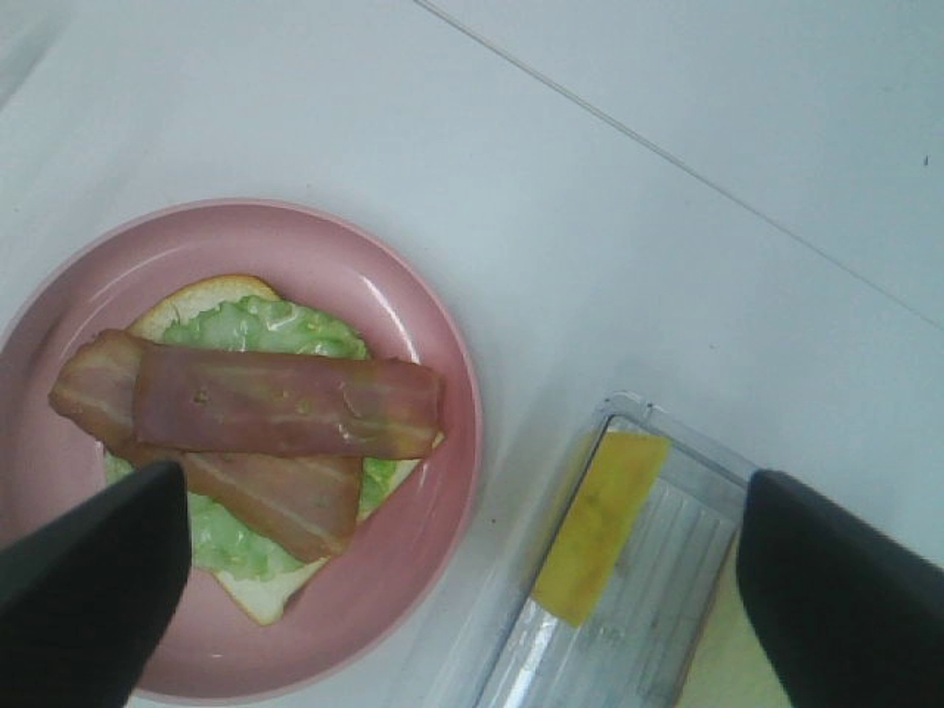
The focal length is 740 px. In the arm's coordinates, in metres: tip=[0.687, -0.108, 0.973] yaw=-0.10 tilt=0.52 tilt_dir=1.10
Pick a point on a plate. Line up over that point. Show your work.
Plate: pixel (214, 657)
Where the gripper would land: (364, 455)
Gap right in the image ≈ -0.058 m
Gap up in the image ≈ -0.081 m
Image right, in the arm's axes = (cos(yaw), sin(yaw)) = (cos(-0.10), sin(-0.10)) = (0.995, -0.100)
Image up, in the arm's axes = (-sin(yaw), cos(yaw)) = (0.100, 0.995)
Move = gap right * image right + gap up * image up = -0.058 * (0.995, -0.100) + (-0.081) * (0.100, 0.995) = (-0.066, -0.075) m
Target = tip + move = (0.687, -0.108) + (-0.066, -0.075) = (0.621, -0.183) m
Length of the move = sqrt((-0.066)^2 + (-0.075)^2) = 0.100 m
Lined up to begin with (within 0.02 m)? 0.100 >= 0.02, so no
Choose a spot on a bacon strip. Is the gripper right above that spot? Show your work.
Bacon strip: pixel (201, 398)
Where the gripper would land: (364, 455)
Gap right in the image ≈ -0.067 m
Gap up in the image ≈ 0.024 m
Image right, in the arm's axes = (cos(yaw), sin(yaw)) = (cos(-0.10), sin(-0.10)) = (0.995, -0.100)
Image up, in the arm's axes = (-sin(yaw), cos(yaw)) = (0.100, 0.995)
Move = gap right * image right + gap up * image up = -0.067 * (0.995, -0.100) + 0.024 * (0.100, 0.995) = (-0.064, 0.031) m
Target = tip + move = (0.687, -0.108) + (-0.064, 0.031) = (0.623, -0.077) m
Length of the move = sqrt((-0.064)^2 + 0.031^2) = 0.071 m
Lined up (within 0.02 m)? 0.071 >= 0.02, so no
